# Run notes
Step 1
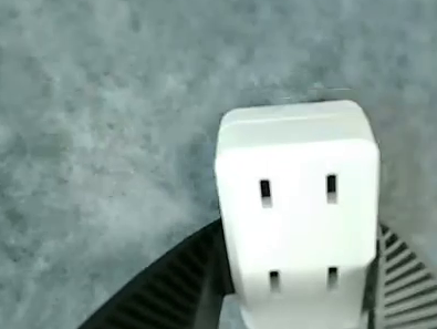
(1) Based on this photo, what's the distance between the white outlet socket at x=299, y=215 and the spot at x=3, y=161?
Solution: 6.1 cm.
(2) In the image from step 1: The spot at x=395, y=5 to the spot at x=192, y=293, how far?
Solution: 6.7 cm.
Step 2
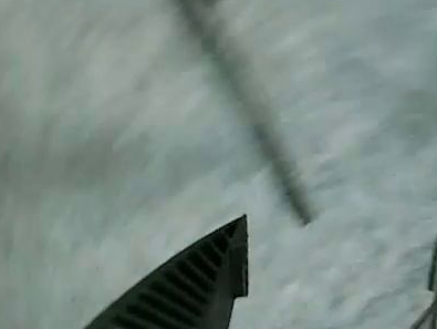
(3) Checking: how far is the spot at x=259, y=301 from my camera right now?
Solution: 21.4 cm.
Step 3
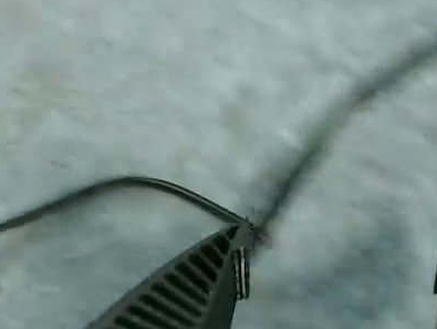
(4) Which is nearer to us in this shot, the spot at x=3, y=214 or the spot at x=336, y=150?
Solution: The spot at x=336, y=150.
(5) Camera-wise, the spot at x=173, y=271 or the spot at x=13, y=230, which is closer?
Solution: The spot at x=173, y=271.
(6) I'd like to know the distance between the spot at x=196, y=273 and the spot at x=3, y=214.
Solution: 11.8 cm.
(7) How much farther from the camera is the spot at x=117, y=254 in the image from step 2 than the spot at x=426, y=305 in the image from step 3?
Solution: 8.9 cm.
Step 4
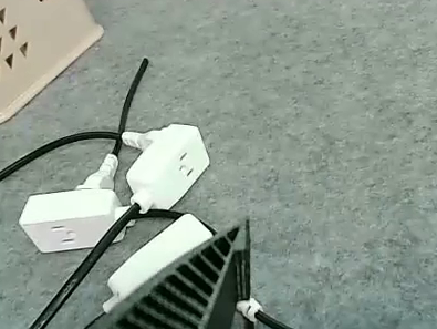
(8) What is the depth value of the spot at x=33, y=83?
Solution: 43.0 cm.
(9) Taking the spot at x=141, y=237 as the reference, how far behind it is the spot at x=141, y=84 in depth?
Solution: 11.5 cm.
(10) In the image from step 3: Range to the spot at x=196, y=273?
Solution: 10.6 cm.
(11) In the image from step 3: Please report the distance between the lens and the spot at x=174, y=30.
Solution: 17.8 cm.
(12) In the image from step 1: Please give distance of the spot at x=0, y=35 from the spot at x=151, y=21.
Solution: 2.7 cm.
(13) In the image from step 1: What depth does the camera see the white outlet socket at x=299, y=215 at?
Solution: 10.0 cm.
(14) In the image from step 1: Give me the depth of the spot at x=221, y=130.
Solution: 10.1 cm.
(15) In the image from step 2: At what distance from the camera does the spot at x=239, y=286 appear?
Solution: 12.4 cm.
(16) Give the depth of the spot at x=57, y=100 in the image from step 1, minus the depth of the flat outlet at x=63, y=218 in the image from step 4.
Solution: -16.8 cm.
